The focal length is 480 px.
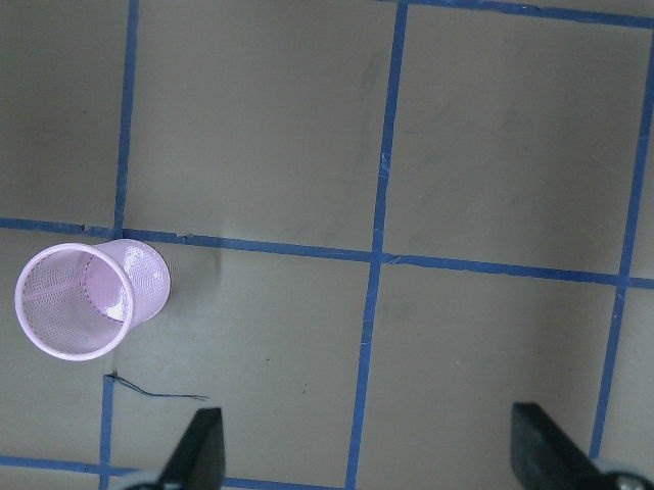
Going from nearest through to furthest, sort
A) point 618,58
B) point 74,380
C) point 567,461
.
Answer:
point 567,461, point 618,58, point 74,380

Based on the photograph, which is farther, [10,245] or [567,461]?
[10,245]

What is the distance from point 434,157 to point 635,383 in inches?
11.75

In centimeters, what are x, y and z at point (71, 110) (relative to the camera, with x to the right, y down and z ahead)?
(-24.0, -12.5, 44.1)

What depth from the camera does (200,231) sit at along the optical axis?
452mm

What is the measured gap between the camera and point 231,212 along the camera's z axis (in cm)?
45.0

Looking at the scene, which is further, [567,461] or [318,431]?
[318,431]

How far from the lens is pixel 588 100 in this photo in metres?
0.440

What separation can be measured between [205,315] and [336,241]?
0.146m

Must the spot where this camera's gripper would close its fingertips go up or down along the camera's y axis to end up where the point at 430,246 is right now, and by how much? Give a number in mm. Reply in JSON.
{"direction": "up", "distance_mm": 56}

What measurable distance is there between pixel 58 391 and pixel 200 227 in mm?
217

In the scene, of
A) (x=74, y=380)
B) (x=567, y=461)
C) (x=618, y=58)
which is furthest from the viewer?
(x=74, y=380)

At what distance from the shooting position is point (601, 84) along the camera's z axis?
0.438m

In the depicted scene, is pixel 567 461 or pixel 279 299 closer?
pixel 567 461

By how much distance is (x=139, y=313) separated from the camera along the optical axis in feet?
1.275

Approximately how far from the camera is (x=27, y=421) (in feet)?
1.542

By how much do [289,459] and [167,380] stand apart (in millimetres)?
145

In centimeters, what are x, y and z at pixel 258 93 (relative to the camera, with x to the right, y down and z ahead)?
(-6.6, -14.0, 43.9)

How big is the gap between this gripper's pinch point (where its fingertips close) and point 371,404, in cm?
32.5

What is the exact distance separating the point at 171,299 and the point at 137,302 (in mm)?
80

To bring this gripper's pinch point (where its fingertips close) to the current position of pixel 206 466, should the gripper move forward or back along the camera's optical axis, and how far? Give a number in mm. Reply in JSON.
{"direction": "back", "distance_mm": 34}

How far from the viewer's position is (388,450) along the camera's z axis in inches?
18.60

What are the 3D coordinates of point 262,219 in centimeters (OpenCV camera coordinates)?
(-6.4, -2.4, 45.1)

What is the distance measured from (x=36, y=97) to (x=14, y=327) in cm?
22.1

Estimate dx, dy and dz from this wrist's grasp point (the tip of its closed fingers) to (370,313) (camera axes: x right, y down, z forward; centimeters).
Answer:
(2.8, 0.9, 29.9)

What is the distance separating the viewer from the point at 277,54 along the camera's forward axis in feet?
1.430

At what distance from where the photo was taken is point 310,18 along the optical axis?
1.421ft
